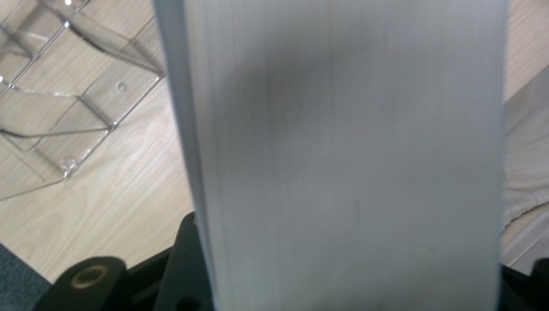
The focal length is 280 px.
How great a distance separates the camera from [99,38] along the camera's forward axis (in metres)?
0.281

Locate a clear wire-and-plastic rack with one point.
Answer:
(58, 110)

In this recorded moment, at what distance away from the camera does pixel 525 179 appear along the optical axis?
38.1 centimetres

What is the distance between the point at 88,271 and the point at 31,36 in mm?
322

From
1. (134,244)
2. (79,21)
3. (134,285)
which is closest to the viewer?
(134,285)

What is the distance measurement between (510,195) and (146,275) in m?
0.475

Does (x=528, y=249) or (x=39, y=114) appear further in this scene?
(x=528, y=249)

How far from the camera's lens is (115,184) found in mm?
304

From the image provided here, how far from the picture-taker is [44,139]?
29.2cm

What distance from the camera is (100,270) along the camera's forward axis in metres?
0.067

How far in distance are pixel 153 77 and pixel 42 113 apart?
122 mm

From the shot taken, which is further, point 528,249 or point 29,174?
point 528,249

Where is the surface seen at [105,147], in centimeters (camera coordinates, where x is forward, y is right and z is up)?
(29.7, -18.0, 0.9)

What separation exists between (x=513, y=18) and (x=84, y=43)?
44.4 centimetres

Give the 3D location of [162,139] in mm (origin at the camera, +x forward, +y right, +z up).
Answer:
(300, -120, 18)

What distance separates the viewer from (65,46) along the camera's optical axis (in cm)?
28.0

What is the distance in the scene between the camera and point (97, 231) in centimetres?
31.1

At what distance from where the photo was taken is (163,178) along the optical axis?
12.06 inches
